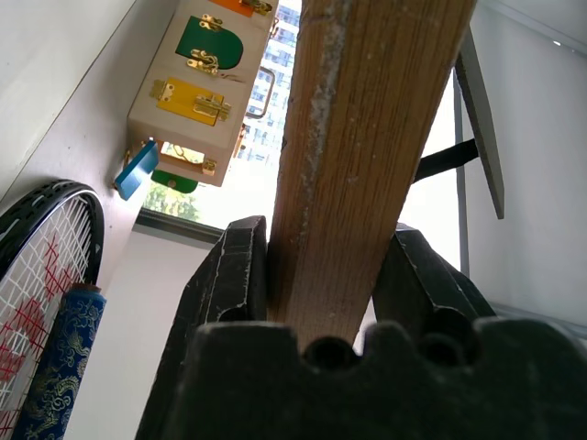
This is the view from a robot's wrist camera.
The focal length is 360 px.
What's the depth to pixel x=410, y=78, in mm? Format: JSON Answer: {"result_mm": 65}
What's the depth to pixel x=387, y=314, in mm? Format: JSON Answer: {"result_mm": 82}
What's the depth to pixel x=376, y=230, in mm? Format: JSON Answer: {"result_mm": 80}
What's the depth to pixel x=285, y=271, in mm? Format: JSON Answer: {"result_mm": 88}
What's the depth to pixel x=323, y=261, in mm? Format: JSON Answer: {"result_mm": 84}
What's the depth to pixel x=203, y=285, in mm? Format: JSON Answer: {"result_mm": 75}
